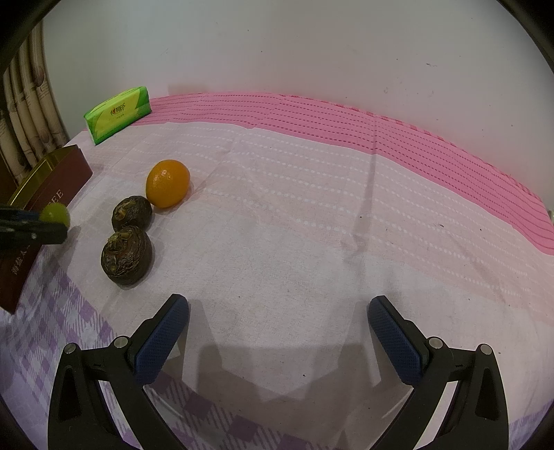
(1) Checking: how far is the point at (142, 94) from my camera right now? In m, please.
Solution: Somewhere near 0.281 m.
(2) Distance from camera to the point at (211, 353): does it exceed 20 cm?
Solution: nope
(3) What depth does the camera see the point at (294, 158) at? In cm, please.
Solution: Approximately 19.7 cm.
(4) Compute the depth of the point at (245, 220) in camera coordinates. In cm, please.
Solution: 15.0 cm, roughly.
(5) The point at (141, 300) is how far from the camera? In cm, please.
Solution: Looks like 11.1 cm.
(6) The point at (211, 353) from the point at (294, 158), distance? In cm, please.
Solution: It comes to 17.7 cm.
